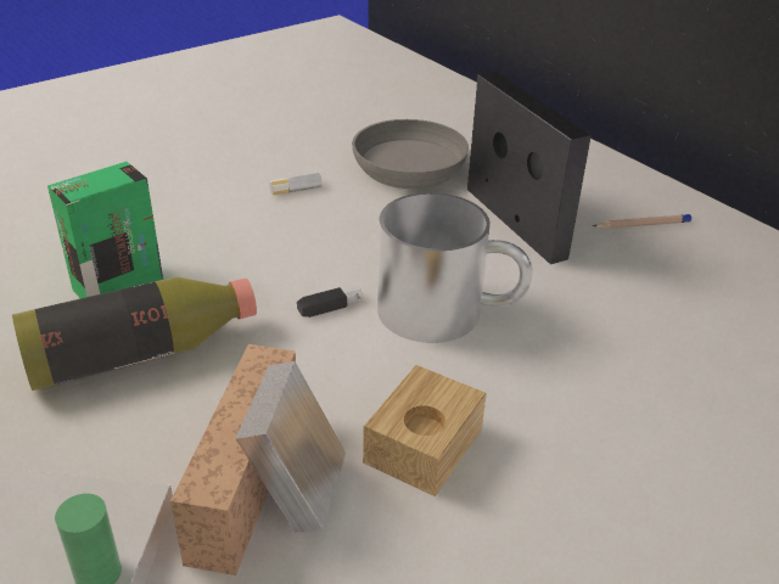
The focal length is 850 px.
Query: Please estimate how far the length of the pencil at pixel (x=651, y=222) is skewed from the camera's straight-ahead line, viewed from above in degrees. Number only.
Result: 78
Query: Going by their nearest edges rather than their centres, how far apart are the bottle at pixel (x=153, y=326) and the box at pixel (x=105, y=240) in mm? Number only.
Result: 40
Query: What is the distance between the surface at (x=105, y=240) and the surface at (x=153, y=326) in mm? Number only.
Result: 101
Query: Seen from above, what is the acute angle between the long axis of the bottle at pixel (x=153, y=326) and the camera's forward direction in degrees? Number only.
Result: 64
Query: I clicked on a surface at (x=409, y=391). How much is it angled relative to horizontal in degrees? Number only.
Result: 0
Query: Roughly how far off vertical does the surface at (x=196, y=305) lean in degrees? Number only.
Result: 39
